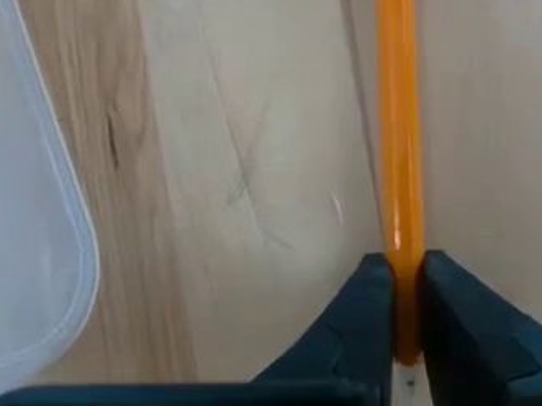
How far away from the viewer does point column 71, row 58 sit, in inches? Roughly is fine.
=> 5 inches.
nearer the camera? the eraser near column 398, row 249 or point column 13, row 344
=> The eraser near column 398, row 249 is closer to the camera.
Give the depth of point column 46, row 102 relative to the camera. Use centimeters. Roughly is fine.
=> Point column 46, row 102 sits about 12 centimeters away.
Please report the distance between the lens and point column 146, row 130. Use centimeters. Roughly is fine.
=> 11 centimeters or so.
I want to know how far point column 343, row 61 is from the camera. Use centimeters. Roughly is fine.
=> Estimated at 10 centimeters.
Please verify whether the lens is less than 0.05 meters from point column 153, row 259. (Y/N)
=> N
